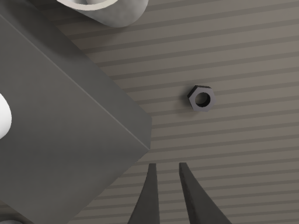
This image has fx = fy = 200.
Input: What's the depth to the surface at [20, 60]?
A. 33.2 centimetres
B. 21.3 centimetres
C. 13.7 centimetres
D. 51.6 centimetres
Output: C
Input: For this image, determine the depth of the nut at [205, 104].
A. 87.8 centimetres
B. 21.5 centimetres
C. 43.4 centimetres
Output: B
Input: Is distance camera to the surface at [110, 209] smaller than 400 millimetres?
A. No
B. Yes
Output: B
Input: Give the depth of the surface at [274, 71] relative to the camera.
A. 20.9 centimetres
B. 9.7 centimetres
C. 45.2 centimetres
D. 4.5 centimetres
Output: A
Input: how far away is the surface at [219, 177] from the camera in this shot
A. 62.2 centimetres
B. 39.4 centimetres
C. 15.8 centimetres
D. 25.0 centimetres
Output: D
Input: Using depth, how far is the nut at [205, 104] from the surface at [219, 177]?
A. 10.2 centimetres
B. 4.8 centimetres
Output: A
